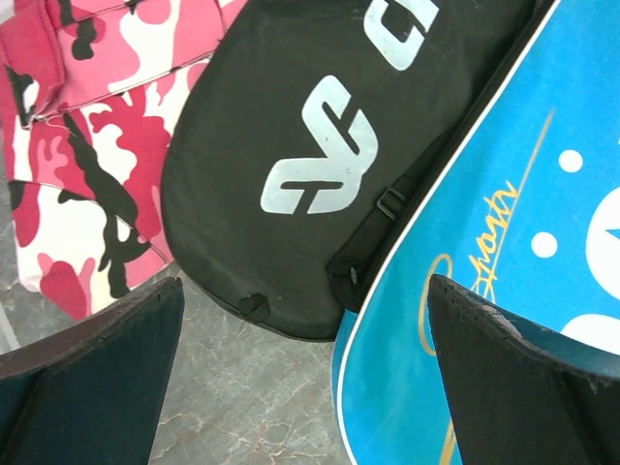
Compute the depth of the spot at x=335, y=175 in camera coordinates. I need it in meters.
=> 0.317 meters from the camera.
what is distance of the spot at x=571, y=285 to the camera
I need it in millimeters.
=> 285 millimeters or so.
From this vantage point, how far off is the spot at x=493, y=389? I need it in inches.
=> 3.8 inches or so.
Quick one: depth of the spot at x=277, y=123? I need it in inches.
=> 12.4 inches, roughly.
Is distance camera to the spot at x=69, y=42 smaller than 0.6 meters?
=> yep
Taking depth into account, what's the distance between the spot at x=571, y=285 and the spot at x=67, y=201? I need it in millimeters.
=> Just about 399 millimeters.
